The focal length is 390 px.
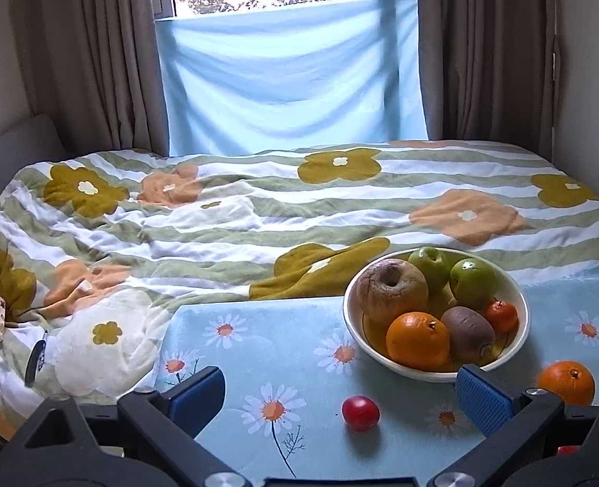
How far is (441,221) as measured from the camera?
2.943ft

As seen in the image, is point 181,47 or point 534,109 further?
point 181,47

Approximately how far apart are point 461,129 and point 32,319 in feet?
5.37

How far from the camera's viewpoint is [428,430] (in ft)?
0.97

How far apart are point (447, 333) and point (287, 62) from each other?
4.774 feet

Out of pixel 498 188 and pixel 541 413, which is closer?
pixel 541 413

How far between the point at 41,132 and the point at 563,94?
210.7 cm

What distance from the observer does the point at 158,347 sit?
68.6 centimetres

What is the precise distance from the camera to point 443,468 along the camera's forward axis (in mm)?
262

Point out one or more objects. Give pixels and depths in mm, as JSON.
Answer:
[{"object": "bowl", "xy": [438, 373], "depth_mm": 305}, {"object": "daisy cloth", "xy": [263, 338], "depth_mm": 422}]

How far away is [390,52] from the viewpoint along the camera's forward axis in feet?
4.79

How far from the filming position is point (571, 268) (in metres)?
0.67

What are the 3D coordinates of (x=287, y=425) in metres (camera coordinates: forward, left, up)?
(0.323, 0.014, -0.162)

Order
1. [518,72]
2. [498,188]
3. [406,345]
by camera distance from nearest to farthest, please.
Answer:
[406,345], [498,188], [518,72]

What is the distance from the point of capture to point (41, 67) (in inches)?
50.96

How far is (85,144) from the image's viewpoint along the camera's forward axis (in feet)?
4.92

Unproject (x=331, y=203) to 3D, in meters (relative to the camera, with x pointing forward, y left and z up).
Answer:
(1.040, -0.085, 0.108)

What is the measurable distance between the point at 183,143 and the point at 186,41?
0.47 metres
